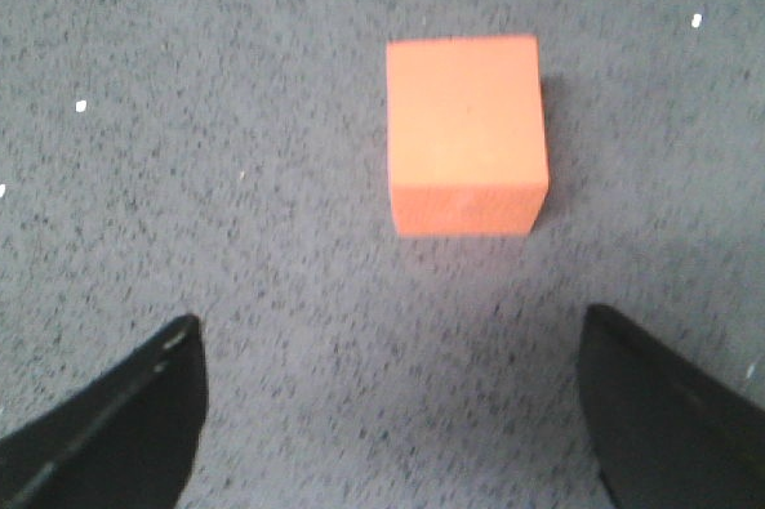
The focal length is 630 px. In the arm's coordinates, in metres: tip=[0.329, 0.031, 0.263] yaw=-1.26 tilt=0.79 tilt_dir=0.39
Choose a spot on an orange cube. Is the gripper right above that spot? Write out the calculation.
Orange cube: at (467, 148)
Going straight down, the gripper lands at: (436, 423)
Gap right in the picture ≈ 0.018 m
Gap up in the picture ≈ 0.091 m
Picture right, in the arm's axes = (cos(yaw), sin(yaw)) = (cos(-1.26), sin(-1.26)) = (0.306, -0.952)
Picture up, in the arm's axes = (-sin(yaw), cos(yaw)) = (0.952, 0.306)
Move = gap right · picture right + gap up · picture up = 0.018 · (0.306, -0.952) + 0.091 · (0.952, 0.306) = (0.092, 0.011) m
New position = tip + move = (0.329, 0.031) + (0.092, 0.011) = (0.421, 0.042) m
Distance to move = √(0.092² + 0.011²) = 0.093 m
Lined up (within 0.02 m)? 0.093 ≥ 0.02, so no
